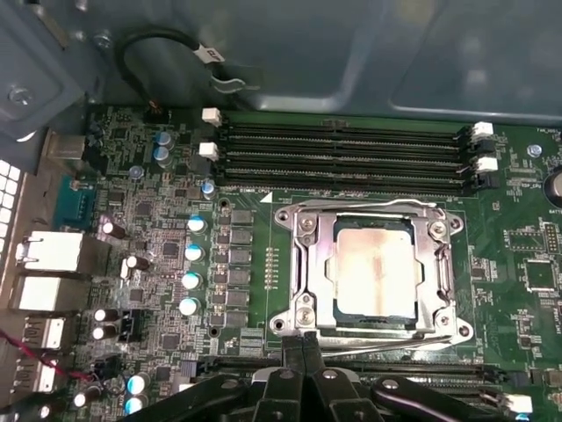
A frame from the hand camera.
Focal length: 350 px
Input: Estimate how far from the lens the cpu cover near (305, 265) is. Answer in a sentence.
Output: The camera is 17.7 centimeters from the cpu cover near (305, 265).
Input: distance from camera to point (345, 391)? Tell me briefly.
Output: Depth: 9.9 centimeters.
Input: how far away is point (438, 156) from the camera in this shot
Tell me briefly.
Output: 19.5 centimeters, roughly.
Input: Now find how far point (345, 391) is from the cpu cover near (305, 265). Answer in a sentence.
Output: I'd say 8.2 centimeters.
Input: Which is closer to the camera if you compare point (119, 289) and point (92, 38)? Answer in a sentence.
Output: Pretty sure it's point (92, 38).
